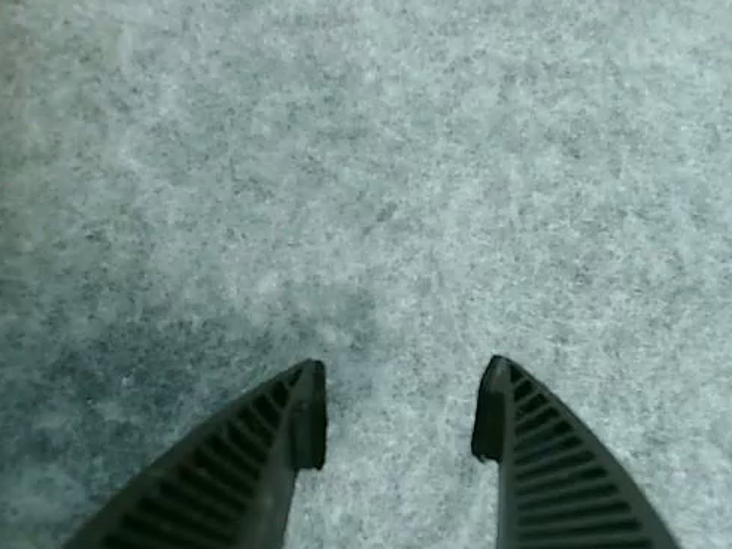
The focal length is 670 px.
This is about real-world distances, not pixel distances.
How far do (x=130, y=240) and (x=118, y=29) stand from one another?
5.8 centimetres

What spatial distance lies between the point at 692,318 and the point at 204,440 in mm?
135

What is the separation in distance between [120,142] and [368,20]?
0.247 feet

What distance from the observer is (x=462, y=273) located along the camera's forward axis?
0.555 feet

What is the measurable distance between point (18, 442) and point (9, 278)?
3.5cm

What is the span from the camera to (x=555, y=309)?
0.563 ft

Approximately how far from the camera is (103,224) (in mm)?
156

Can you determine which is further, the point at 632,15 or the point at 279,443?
the point at 632,15

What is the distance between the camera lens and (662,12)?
0.21 m

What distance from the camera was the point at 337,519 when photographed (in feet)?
0.49

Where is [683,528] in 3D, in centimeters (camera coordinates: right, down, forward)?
(7.6, 6.1, 16.2)

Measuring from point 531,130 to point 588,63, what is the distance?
0.103 feet

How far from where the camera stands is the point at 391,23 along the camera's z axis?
0.612ft

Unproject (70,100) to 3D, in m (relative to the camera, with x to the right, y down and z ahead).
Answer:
(-0.071, -0.042, 0.163)

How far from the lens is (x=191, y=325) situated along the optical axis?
6.03 inches

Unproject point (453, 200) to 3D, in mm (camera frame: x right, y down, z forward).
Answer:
(23, -19, 174)

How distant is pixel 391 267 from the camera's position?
16.6 cm

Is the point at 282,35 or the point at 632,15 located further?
the point at 632,15

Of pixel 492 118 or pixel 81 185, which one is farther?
pixel 492 118

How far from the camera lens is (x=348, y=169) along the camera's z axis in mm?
170

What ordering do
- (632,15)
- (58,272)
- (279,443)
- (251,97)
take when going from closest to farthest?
(279,443)
(58,272)
(251,97)
(632,15)

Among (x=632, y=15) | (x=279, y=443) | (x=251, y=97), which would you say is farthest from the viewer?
(x=632, y=15)

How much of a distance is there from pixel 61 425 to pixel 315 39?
0.373 ft
